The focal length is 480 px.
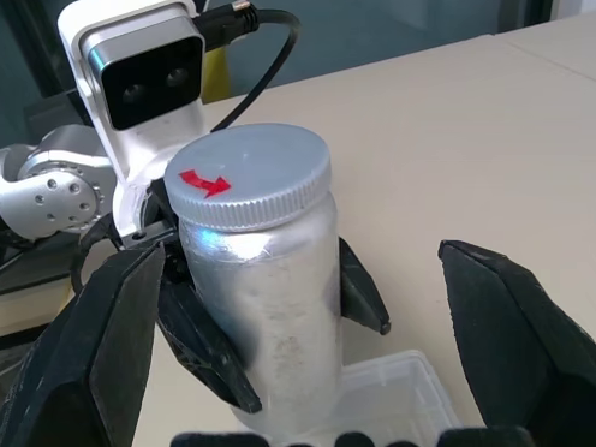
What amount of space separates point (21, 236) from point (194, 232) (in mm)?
182

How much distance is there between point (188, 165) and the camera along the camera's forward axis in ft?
0.48

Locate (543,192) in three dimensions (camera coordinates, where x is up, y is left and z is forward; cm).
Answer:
(2.3, -18.1, 36.2)

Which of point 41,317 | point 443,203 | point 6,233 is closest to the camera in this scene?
point 6,233

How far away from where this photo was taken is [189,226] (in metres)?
0.14

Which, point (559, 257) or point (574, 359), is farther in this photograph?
point (559, 257)

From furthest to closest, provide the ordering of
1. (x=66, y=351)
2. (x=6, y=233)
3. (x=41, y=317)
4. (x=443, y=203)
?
1. (x=41, y=317)
2. (x=443, y=203)
3. (x=6, y=233)
4. (x=66, y=351)

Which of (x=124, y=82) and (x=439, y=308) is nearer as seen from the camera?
(x=124, y=82)

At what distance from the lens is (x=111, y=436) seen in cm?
7.8

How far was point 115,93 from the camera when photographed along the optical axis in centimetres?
18.0

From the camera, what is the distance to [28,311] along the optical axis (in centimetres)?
106.0

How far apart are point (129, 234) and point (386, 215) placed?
219mm

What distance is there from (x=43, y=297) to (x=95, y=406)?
1.19 m

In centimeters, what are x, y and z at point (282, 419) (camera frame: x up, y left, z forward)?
(-7.4, 0.6, 17.7)

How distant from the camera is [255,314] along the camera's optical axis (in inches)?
5.87

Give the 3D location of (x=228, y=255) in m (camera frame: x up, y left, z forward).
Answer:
(-0.009, 0.020, 0.137)

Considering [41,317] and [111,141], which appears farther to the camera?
[41,317]

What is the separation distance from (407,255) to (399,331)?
0.07 m

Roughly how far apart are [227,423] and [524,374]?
0.622 feet

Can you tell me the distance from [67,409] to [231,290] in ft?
0.25

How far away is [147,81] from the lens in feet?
0.60

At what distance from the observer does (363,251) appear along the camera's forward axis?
1.112 ft

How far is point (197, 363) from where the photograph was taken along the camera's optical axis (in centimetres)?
15.8
